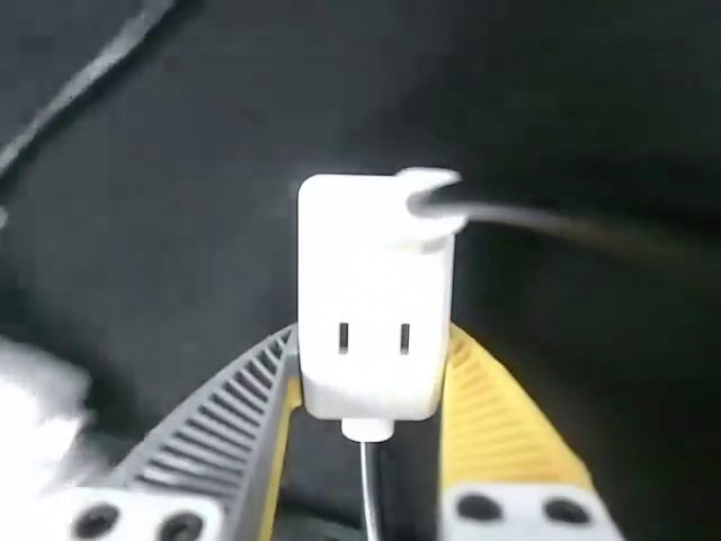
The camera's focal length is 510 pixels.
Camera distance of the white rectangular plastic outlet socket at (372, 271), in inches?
4.2 inches
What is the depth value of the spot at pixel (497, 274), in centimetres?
12.9 centimetres
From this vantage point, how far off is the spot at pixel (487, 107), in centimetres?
12.5 centimetres
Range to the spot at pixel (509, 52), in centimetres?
12.3 centimetres
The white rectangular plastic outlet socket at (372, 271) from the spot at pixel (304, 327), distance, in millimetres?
20 millimetres
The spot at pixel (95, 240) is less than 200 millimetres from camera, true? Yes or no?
yes
